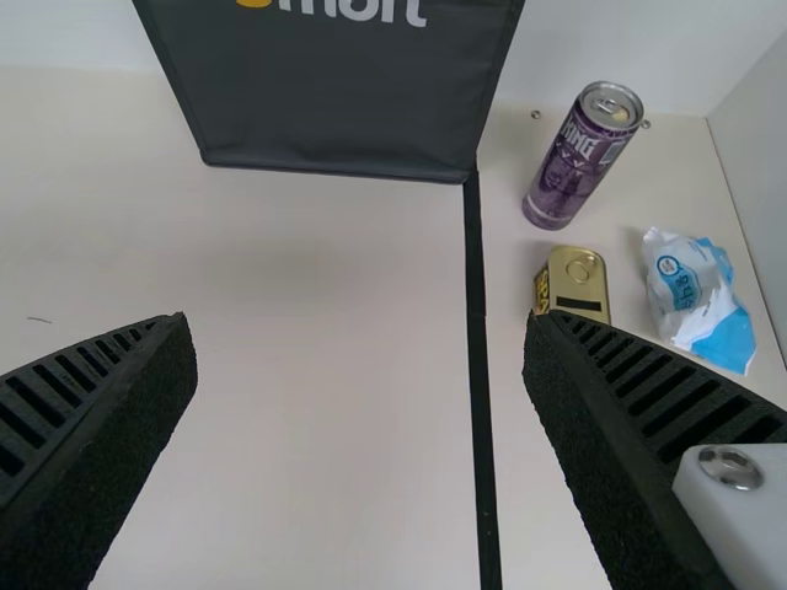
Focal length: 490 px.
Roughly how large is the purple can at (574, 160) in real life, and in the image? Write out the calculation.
Real size ≈ 15.3 cm
Endpoints: (531, 221), (626, 87)
Size in the image = √((626 − 531)² + (221 − 87)²) = 164 px
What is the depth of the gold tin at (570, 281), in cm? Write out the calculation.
Real size ≈ 6.3 cm
Endpoints: (537, 277), (606, 287)
Size in the image = √((606 − 537)² + (287 − 277)²) = 70 px
Distance = focal length × real size / size in the image = 490 × 6.3 / 70 = 44.1 cm
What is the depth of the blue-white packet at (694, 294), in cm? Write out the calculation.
Real size ≈ 13.0 cm
Endpoints: (675, 234), (716, 364)
Size in the image = √((716 − 675)² + (364 − 234)²) = 136 px
Distance = focal length × real size / size in the image = 490 × 13.0 / 136 = 46.8 cm
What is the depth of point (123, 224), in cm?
49.0
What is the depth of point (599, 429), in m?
0.077
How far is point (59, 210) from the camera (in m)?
0.492
